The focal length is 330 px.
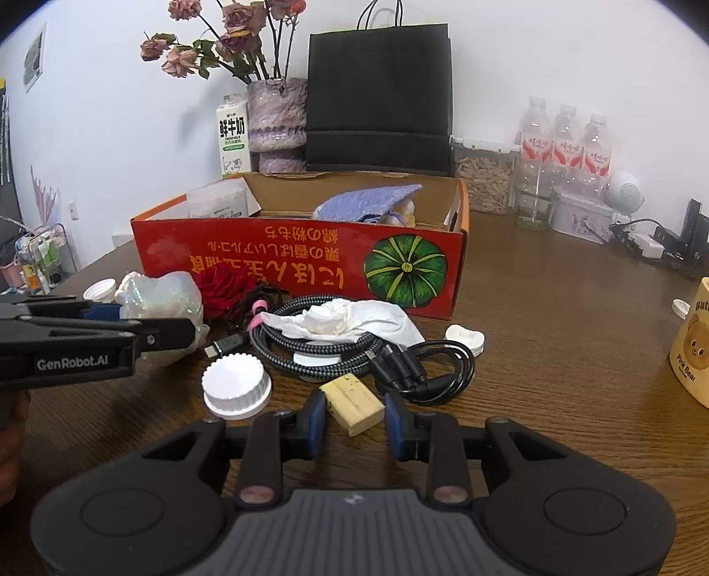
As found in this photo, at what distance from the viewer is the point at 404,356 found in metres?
0.192

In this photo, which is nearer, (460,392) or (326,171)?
(460,392)

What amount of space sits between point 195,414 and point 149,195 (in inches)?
40.67

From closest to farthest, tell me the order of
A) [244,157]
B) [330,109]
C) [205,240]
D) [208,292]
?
[208,292]
[205,240]
[330,109]
[244,157]

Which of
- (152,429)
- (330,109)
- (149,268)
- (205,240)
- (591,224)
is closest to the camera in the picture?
(152,429)

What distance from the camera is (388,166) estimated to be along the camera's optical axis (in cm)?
51.6

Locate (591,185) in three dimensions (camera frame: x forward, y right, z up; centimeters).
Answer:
(44.5, 42.7, 24.3)

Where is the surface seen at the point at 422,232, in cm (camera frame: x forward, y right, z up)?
(20.8, 4.4, 5.7)

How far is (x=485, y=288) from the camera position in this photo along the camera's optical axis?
11.36 inches

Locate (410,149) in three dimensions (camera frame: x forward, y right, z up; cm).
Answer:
(48.7, 9.1, 28.1)

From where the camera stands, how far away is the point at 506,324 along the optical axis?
0.242 m

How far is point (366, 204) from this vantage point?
0.977 ft

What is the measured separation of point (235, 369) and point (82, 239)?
5.431 feet

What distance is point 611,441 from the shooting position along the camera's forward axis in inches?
5.60

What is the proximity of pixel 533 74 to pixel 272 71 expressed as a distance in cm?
49.3

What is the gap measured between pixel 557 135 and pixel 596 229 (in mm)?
186

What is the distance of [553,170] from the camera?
17.42 inches

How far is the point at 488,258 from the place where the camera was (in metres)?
0.345

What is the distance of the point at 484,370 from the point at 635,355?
0.499 feet

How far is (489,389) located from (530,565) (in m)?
0.162

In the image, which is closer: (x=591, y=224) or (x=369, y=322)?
(x=369, y=322)

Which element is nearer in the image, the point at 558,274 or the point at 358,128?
the point at 558,274

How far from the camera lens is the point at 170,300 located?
0.176m
